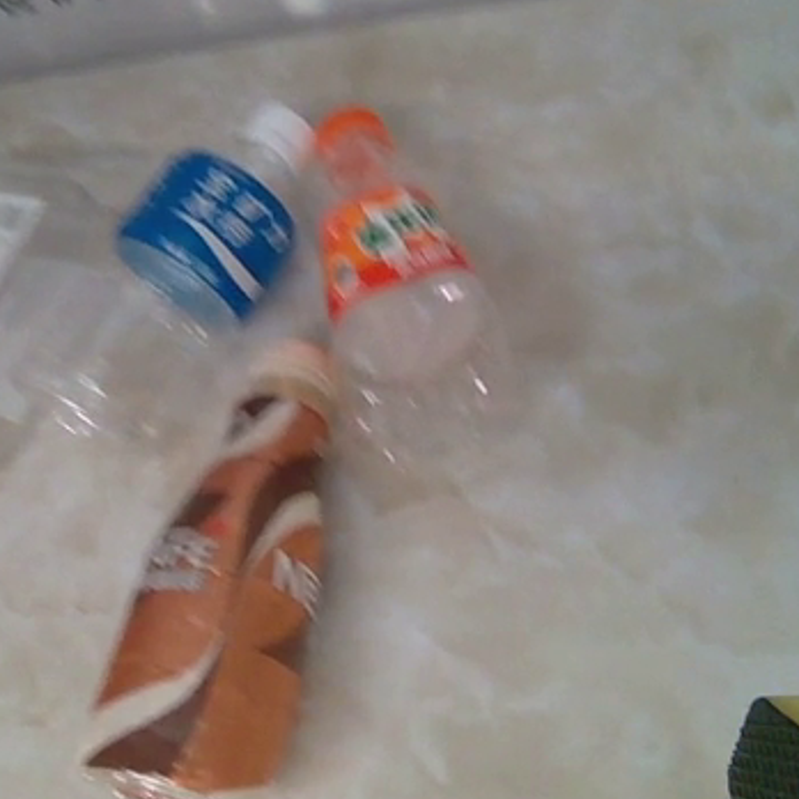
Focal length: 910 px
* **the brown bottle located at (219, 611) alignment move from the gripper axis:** 21 millimeters to the left, then 99 millimeters down.
